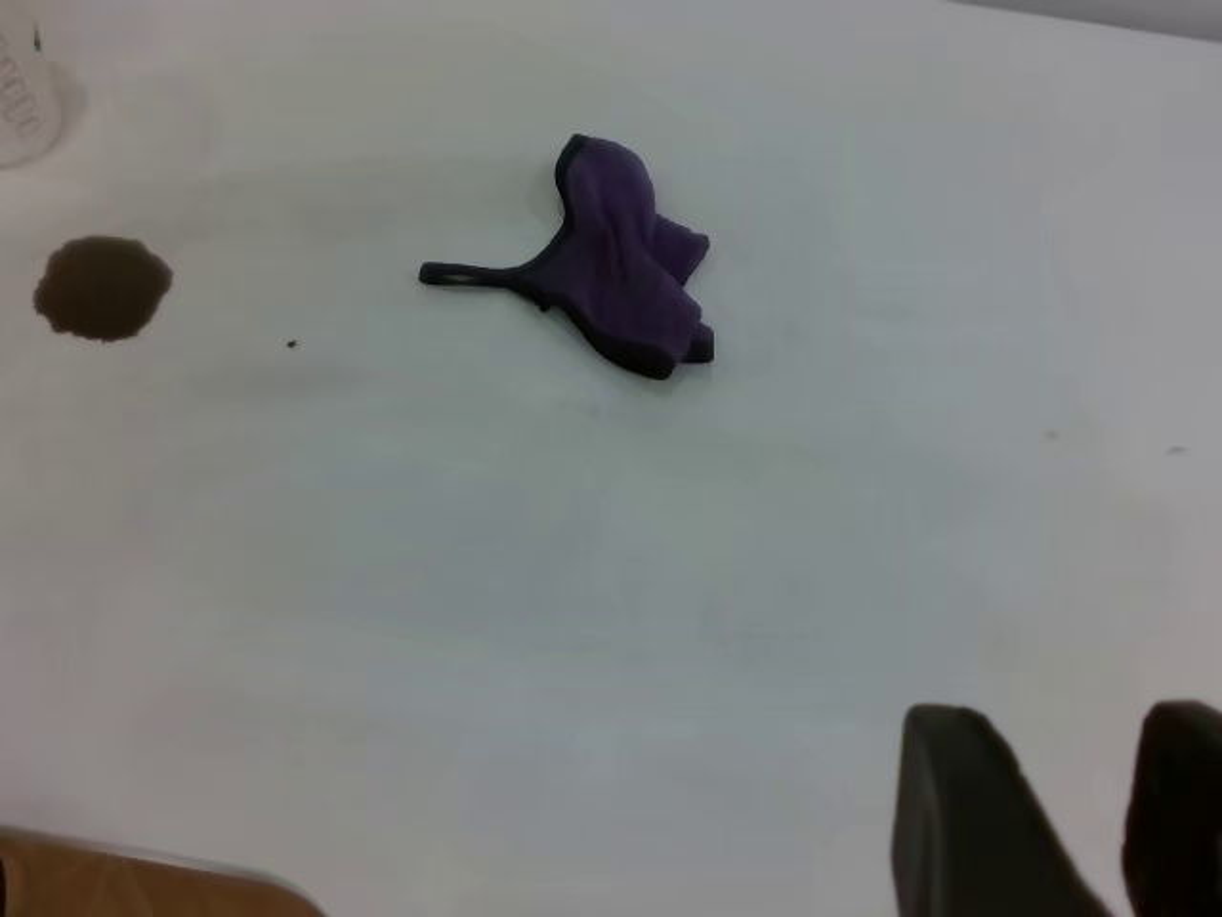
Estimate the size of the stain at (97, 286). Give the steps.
Real size ≈ 6.1 cm
Opposite edges: (44, 276), (160, 299)
Size in pixels = √((160 − 44)² + (299 − 276)²) = 118 px
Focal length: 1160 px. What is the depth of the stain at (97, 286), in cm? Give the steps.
Distance = focal length × real size / size in pixels = 1160 × 6.1 / 118 = 60.0 cm
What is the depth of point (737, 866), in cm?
45.6
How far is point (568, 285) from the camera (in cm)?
59.3
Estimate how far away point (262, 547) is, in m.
0.52
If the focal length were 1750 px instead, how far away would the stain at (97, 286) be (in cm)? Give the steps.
Distance = focal length × real size / size in pixels = 1750 × 6.1 / 118 = 90.5 cm
